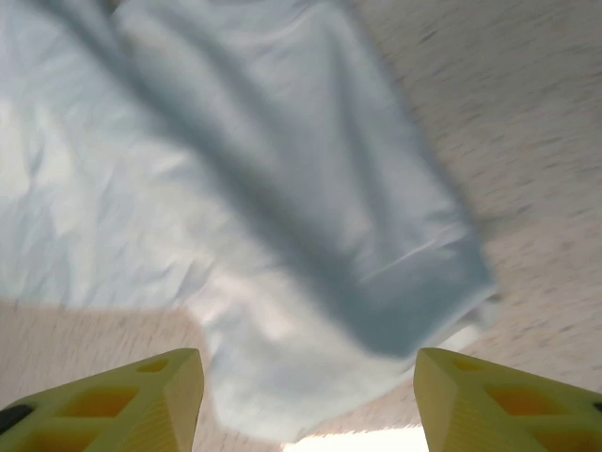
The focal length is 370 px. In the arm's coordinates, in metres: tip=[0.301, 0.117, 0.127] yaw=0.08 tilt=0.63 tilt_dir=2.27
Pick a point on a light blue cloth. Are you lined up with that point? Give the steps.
Light blue cloth: pixel (218, 159)
Where the gripper would land if lowered straight down: (390, 301)
Error right in the image ≈ -0.111 m
Error up in the image ≈ 0.089 m
Image right, in the arm's axes = (cos(yaw), sin(yaw)) = (cos(0.08), sin(0.08)) = (0.997, 0.080)
Image up, in the arm's axes = (-sin(yaw), cos(yaw)) = (-0.080, 0.997)
Move = error right * image right + error up * image up = -0.111 * (0.997, 0.080) + 0.089 * (-0.080, 0.997) = (-0.118, 0.080) m
New position = tip + move = (0.301, 0.117) + (-0.118, 0.080) = (0.183, 0.197) m
Length of the move = sqrt((-0.118)^2 + 0.080^2) = 0.143 m
Lined up (within 0.02 m)? 0.143 >= 0.02, so no
